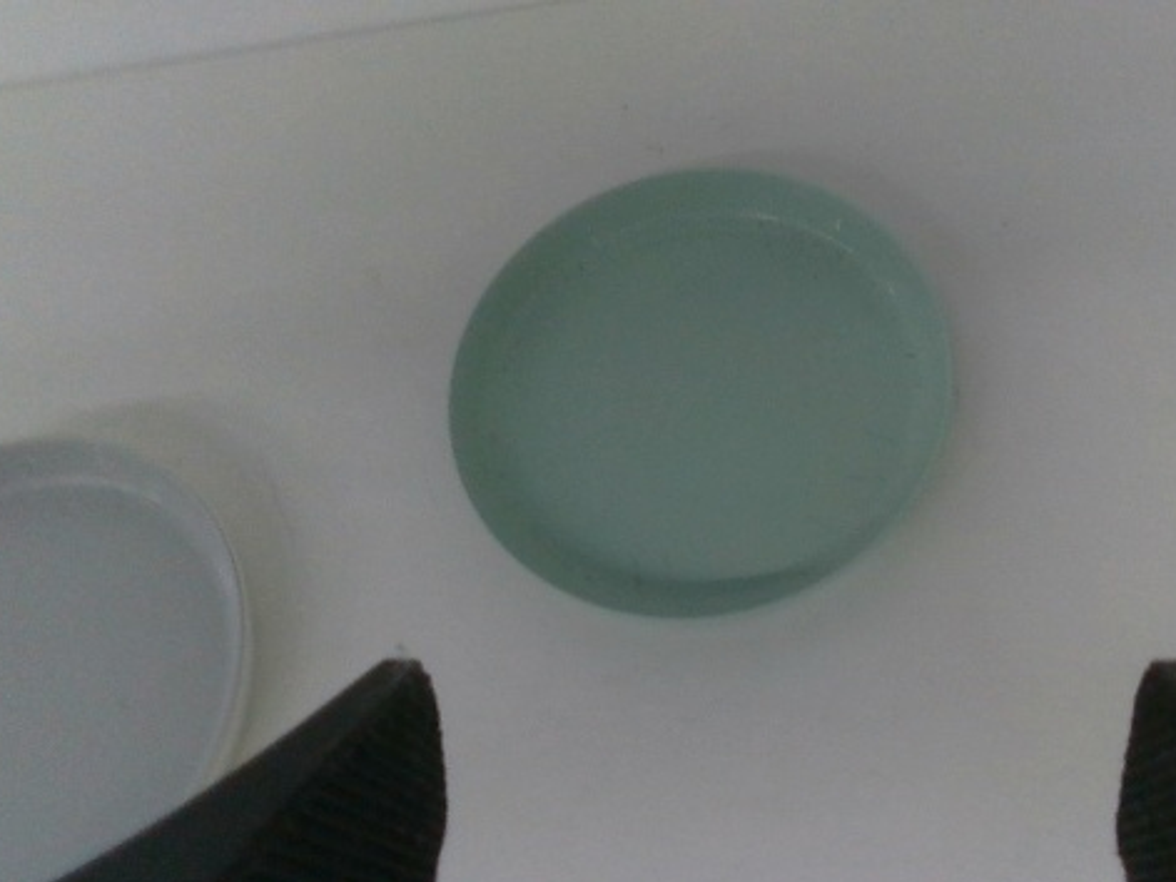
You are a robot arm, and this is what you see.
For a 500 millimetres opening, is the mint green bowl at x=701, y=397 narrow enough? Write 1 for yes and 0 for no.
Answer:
1
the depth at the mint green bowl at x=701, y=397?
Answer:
42.7 centimetres
